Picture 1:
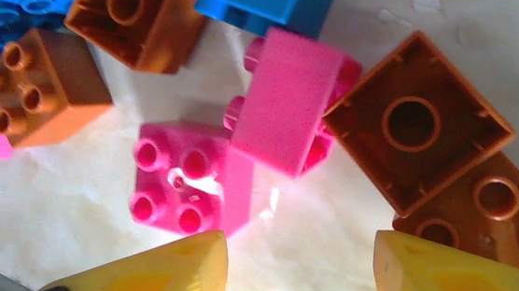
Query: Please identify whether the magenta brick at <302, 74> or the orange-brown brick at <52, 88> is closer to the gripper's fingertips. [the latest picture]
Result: the magenta brick
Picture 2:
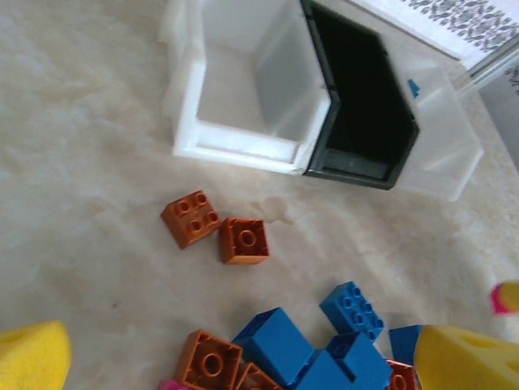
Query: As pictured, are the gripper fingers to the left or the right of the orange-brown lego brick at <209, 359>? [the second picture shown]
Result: right
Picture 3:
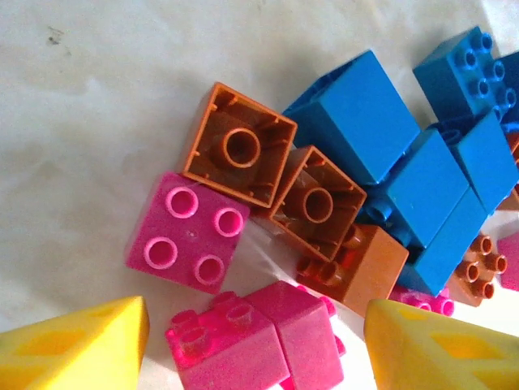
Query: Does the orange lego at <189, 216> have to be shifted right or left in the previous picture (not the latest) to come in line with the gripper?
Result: right
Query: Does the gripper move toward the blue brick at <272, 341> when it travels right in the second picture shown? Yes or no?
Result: yes
